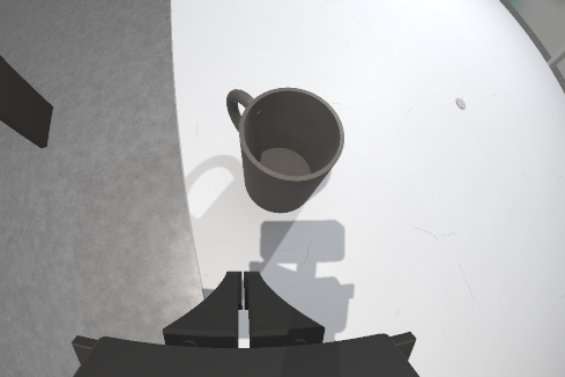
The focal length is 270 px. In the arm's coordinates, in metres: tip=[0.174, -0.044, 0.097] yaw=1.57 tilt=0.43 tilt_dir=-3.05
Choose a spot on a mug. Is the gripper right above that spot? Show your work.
Mug: pixel (285, 145)
Spot straight below the gripper: (247, 271)
Error right in the image ≈ 0.040 m
Error up in the image ≈ 0.119 m
Image right, in the arm's axes = (cos(yaw), sin(yaw)) = (cos(1.57), sin(1.57)) = (0.001, 1.000)
Image up, in the arm's axes = (-sin(yaw), cos(yaw)) = (-1.000, 0.001)
Move = error right · image right + error up · image up = 0.040 · (0.001, 1.000) + 0.119 · (-1.000, 0.001) = (-0.119, 0.040) m
New position = tip + move = (0.174, -0.044) + (-0.119, 0.040) = (0.055, -0.004) m
Distance to move = √((-0.119)² + 0.040²) = 0.126 m
Lined up (within 0.02 m)? 0.126 ≥ 0.02, so no
